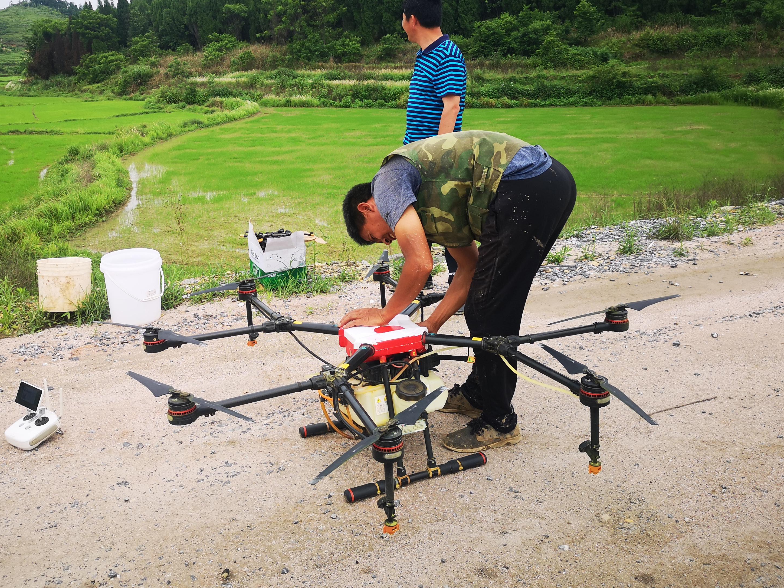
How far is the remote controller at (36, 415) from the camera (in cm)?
311.1
